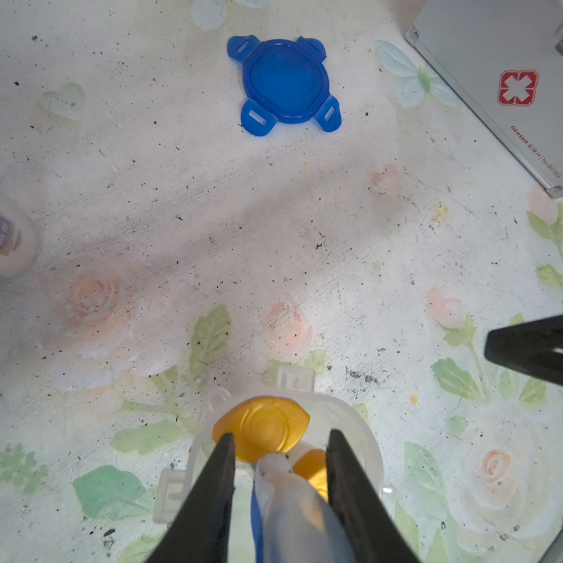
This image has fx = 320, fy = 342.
jaw tip to the loose blue lid at column 285, row 82 distance ... 31.4 cm
